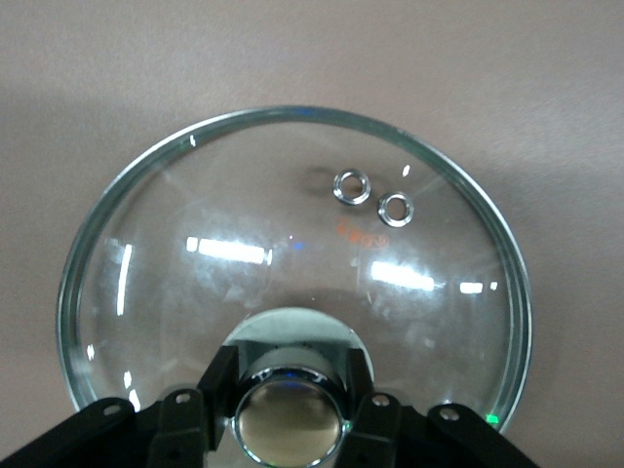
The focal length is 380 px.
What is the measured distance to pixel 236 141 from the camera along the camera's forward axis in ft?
0.605

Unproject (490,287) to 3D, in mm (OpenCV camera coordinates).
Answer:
(93, 26, 199)

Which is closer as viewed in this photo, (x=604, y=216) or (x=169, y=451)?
(x=169, y=451)

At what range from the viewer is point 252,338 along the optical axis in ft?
0.550

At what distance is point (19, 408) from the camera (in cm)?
22.4

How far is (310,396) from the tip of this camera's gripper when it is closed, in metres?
0.026

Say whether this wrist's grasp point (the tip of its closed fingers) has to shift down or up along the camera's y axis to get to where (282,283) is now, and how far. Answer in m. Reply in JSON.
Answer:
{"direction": "up", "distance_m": 0.038}

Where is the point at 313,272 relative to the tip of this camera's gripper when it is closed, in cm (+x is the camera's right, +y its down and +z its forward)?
(0.9, -4.4, 3.5)

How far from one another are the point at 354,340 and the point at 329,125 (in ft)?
0.336

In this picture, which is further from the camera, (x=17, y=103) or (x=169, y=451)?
(x=17, y=103)

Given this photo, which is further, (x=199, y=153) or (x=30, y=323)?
(x=30, y=323)

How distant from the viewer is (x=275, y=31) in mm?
170

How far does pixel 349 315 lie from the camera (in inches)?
8.02

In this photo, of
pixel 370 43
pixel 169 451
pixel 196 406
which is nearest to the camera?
pixel 169 451

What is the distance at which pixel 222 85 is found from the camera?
0.176m

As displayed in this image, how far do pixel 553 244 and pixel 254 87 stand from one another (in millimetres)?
165

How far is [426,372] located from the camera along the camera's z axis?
0.691 ft

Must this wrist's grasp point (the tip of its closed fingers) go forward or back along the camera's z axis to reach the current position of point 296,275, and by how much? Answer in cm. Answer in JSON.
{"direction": "forward", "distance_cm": 3.6}

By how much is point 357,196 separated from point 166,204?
9.8 cm

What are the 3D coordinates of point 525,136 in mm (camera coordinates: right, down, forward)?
(99, -48, 176)

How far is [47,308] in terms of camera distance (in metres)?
0.207

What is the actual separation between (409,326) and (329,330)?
5.7 centimetres

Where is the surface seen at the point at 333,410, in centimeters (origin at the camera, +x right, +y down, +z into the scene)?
(0.7, 6.4, 14.0)

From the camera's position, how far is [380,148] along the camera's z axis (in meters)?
0.184

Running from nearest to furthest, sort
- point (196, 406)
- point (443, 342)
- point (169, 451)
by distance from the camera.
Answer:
1. point (169, 451)
2. point (196, 406)
3. point (443, 342)

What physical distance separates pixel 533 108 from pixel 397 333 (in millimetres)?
130

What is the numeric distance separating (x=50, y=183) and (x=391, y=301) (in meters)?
0.186
